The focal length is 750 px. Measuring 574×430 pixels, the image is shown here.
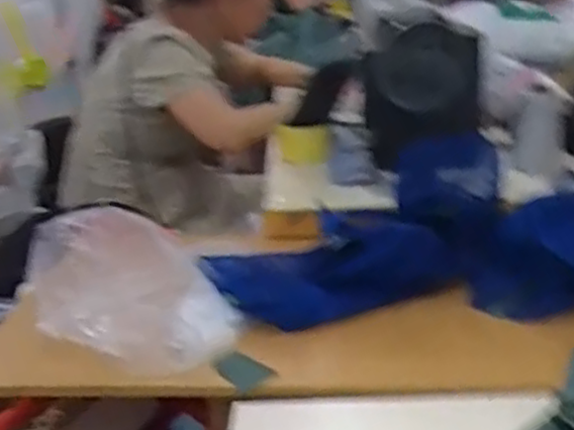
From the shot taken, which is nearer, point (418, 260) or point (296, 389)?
point (296, 389)

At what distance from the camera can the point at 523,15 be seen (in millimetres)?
1911

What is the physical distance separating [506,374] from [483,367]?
18mm

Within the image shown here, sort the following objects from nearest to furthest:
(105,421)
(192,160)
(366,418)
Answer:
(366,418) → (105,421) → (192,160)

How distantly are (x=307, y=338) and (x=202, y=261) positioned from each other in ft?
0.40

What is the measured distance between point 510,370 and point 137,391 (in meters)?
0.29

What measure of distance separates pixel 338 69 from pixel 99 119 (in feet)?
1.76

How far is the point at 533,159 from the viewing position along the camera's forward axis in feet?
3.34

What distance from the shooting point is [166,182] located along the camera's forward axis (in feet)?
4.93

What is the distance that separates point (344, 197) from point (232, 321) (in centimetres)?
36.6

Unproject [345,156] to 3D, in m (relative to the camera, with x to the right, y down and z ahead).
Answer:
(0.081, -0.081, 1.035)

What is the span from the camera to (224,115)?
1.30m

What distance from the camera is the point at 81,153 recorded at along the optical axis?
1.45 m

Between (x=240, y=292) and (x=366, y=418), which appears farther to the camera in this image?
(x=240, y=292)

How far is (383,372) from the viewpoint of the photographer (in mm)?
592

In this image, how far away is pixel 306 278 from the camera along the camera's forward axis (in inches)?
27.66

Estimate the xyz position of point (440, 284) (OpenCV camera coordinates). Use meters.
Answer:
(0.147, 0.066, 0.715)

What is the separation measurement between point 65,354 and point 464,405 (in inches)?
12.51

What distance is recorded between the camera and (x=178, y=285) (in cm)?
67.7

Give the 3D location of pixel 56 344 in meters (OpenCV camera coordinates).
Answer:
(-0.190, 0.107, 0.617)

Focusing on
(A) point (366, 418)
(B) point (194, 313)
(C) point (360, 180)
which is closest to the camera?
(A) point (366, 418)

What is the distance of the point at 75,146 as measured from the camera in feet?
4.63

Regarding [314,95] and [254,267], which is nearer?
[254,267]
